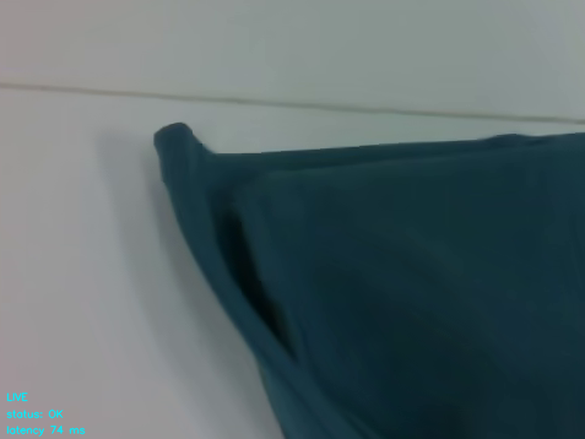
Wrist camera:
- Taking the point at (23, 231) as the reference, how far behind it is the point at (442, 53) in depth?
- Approximately 4.5 inches
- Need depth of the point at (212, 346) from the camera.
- Approximately 9.3 inches
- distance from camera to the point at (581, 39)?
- Approximately 15.8 inches
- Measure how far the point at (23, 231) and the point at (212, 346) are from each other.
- Approximately 2.8 inches
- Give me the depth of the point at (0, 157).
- Approximately 10.1 inches
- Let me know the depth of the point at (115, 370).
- Approximately 8.8 inches
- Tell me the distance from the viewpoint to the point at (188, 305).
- Approximately 9.6 inches
